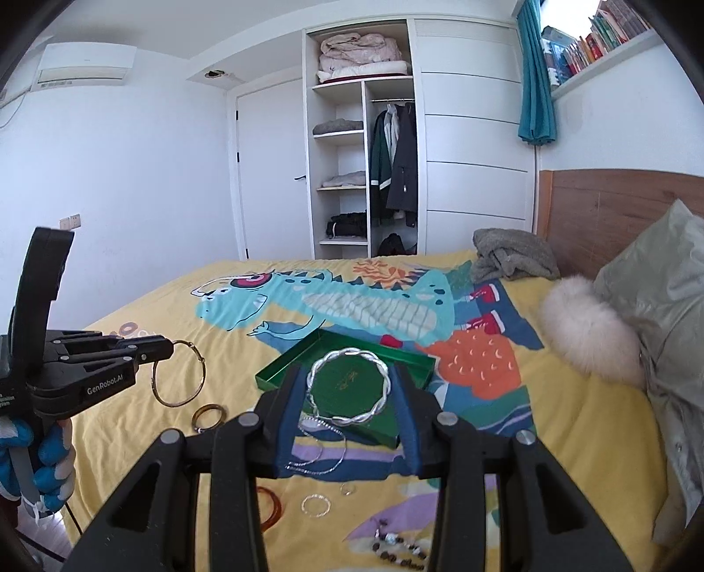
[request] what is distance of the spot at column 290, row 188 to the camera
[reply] Looks like 230 cm.
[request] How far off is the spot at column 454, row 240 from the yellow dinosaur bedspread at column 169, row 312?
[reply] approx 154 cm
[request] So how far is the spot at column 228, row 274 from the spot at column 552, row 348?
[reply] It comes to 132 cm.
